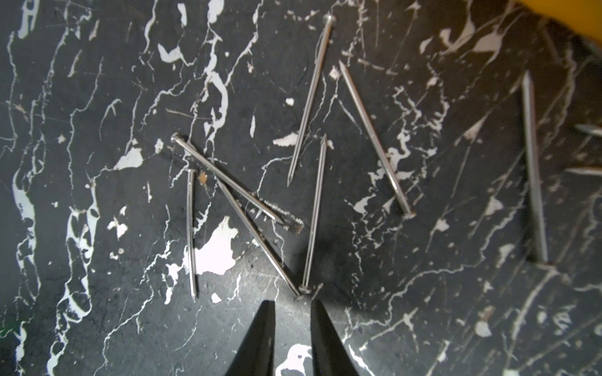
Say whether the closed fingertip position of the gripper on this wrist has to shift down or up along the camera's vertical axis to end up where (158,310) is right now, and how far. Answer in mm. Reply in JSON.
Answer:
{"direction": "down", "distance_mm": 21}

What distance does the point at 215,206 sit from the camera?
122 millimetres

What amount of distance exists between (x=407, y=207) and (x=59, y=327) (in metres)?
0.248

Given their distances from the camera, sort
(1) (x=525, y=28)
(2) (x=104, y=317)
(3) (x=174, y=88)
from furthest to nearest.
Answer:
(2) (x=104, y=317), (3) (x=174, y=88), (1) (x=525, y=28)

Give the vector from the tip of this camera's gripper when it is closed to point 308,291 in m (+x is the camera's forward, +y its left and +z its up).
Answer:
(0.014, -0.008, 0.002)

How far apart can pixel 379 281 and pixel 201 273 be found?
0.330ft

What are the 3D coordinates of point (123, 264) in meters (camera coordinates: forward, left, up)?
(0.138, 0.111, -0.046)

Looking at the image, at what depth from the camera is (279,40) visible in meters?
0.107

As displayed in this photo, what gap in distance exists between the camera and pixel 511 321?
0.314ft

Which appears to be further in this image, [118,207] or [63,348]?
[63,348]

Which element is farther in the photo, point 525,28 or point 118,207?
point 118,207

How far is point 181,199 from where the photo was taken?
12.6 centimetres

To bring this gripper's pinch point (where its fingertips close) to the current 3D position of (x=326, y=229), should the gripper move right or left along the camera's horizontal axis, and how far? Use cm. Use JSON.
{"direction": "right", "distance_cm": 1.7}

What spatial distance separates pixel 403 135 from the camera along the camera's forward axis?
9.9 cm

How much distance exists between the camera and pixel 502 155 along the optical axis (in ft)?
0.299

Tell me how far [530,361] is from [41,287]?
0.981ft

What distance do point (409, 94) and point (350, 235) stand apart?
0.068m

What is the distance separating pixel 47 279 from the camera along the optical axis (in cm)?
15.3

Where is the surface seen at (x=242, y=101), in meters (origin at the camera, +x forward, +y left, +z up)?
(0.113, 0.027, 0.044)

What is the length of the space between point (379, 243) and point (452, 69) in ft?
0.263

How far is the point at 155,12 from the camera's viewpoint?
120 millimetres

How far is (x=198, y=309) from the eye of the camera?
0.424 ft

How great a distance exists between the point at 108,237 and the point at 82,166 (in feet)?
0.154

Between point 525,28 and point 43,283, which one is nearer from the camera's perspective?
point 525,28

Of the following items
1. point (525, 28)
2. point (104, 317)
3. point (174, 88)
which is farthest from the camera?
point (104, 317)

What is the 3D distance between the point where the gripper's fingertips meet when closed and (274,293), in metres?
0.025

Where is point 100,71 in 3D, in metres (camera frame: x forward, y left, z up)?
(0.131, 0.119, 0.068)
